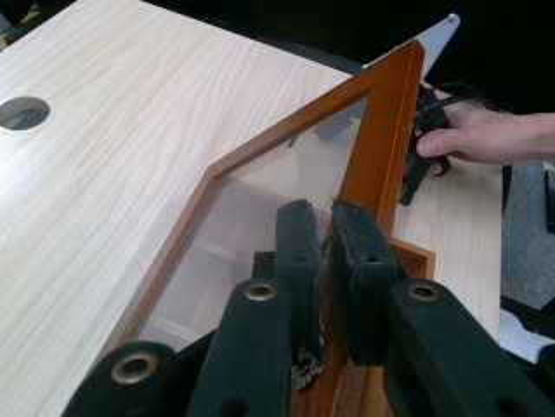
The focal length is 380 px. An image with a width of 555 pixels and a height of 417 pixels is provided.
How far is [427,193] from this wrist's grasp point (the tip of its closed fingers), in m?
0.341

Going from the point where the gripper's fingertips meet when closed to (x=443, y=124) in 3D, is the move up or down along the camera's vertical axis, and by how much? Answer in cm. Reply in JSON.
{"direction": "up", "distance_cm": 8.4}

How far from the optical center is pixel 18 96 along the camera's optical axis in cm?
40.7

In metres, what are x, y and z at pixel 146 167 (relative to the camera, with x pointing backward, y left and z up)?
(-0.381, 0.132, 0.041)

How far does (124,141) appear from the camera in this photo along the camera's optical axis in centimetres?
39.5

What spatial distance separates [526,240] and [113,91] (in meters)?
1.374

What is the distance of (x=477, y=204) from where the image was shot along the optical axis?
417 mm

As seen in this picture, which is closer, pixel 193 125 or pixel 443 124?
pixel 443 124

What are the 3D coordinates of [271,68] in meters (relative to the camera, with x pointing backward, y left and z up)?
(-0.498, 0.008, 0.185)

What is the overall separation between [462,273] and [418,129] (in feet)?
0.490

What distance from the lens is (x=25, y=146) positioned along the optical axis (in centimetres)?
37.2

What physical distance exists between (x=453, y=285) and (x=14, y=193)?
0.417 meters

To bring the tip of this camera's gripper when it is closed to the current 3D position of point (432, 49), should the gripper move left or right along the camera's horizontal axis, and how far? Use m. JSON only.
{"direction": "right", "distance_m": 0.118}

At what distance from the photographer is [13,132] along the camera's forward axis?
37.9cm

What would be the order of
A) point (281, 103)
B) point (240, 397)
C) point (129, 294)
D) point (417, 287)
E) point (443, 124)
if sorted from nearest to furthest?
point (240, 397) < point (417, 287) < point (129, 294) < point (443, 124) < point (281, 103)

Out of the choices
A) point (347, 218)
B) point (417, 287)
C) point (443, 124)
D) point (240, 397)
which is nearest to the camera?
point (240, 397)

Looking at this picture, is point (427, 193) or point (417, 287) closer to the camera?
point (417, 287)

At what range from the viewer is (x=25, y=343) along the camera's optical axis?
0.277 meters

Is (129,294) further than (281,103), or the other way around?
(281,103)

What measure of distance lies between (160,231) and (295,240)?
0.277 meters

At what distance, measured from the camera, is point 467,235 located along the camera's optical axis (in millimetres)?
392

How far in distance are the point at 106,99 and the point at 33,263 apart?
202 mm

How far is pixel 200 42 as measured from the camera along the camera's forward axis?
0.507 m

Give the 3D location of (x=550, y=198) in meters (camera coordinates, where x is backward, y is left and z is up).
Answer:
(-1.380, -1.023, 0.036)

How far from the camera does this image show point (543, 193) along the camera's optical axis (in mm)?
1417

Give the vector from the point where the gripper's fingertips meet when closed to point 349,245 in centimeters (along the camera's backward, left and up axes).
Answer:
(2.6, -0.4, -0.2)

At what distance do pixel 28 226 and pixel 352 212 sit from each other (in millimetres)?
325
